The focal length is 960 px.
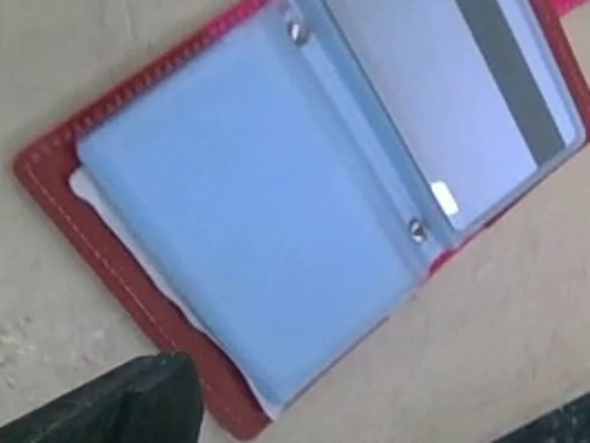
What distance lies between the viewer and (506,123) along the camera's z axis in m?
0.298

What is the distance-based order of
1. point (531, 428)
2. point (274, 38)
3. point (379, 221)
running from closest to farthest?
point (274, 38) < point (379, 221) < point (531, 428)

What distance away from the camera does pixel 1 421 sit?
26.4 cm

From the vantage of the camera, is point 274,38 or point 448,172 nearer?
point 274,38

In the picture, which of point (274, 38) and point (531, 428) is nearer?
point (274, 38)

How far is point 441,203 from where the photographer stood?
295 millimetres

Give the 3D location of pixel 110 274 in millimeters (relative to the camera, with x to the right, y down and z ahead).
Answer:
(-45, 14, 260)

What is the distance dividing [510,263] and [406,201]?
0.054 meters

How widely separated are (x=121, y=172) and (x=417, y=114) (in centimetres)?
8.7

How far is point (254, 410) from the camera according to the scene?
28.6 centimetres

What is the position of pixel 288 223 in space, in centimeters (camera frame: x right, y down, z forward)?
(-0.1, 0.1, 27.5)

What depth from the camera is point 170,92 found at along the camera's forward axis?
0.254 m

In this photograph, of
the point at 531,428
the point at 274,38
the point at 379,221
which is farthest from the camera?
the point at 531,428

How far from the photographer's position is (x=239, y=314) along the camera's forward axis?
273 mm

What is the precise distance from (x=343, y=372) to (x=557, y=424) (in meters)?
0.096

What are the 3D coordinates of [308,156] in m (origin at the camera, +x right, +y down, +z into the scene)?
(0.005, -0.018, 0.274)

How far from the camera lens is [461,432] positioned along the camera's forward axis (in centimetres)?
32.7

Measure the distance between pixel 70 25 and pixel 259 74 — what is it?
0.047m

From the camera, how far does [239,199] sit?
0.268 m

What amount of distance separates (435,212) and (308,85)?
5.8 cm

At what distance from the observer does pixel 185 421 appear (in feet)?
0.486

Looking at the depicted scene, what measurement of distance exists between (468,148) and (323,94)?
5.1 centimetres
